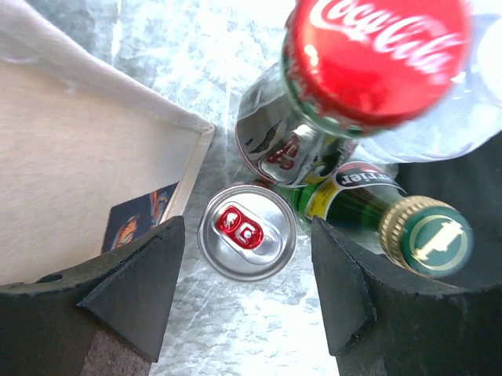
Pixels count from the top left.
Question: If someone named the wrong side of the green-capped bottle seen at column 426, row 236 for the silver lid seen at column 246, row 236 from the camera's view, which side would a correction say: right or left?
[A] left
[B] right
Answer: [A]

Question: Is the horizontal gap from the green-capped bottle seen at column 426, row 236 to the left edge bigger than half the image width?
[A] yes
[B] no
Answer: [A]

